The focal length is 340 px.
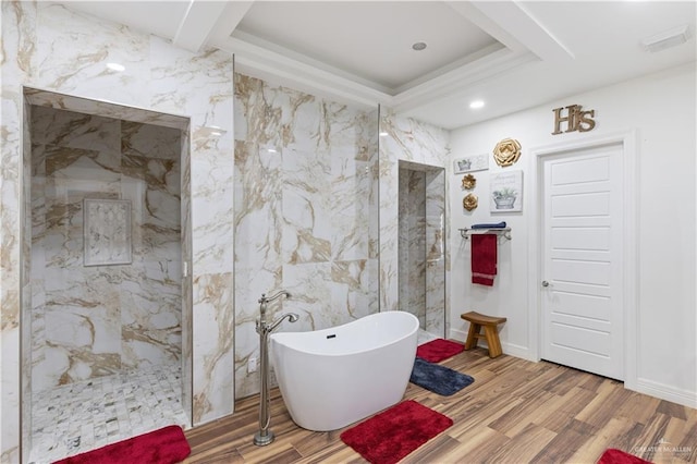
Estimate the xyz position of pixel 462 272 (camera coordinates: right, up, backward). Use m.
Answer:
(1.41, -0.51, -4.24)

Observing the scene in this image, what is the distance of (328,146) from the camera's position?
11.3 ft

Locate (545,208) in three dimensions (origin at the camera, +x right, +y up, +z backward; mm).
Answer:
(2047, 244, -3551)

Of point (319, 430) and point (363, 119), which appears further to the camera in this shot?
point (363, 119)

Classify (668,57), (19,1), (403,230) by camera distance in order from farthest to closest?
(403,230), (668,57), (19,1)

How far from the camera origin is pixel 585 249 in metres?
3.25

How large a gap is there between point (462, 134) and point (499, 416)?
10.2 ft

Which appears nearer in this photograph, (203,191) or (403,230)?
(203,191)

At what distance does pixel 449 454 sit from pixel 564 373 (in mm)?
1888

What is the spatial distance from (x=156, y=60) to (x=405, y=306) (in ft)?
12.8

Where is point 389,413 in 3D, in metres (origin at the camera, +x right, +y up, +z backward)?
(0.31, -1.37, -2.58)

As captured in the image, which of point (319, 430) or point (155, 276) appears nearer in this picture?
point (319, 430)

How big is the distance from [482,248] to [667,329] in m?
1.66

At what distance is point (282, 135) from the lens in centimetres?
312

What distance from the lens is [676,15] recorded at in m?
2.07

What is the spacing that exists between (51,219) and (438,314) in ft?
13.9

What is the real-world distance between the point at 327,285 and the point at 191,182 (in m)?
1.63

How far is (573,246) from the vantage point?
3340 millimetres

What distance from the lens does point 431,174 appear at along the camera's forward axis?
4.50 m

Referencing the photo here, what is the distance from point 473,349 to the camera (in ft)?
13.0

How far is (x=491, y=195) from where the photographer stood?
3.91m

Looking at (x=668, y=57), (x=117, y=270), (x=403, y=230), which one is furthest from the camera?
(x=403, y=230)

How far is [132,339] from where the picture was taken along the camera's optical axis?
3344 millimetres
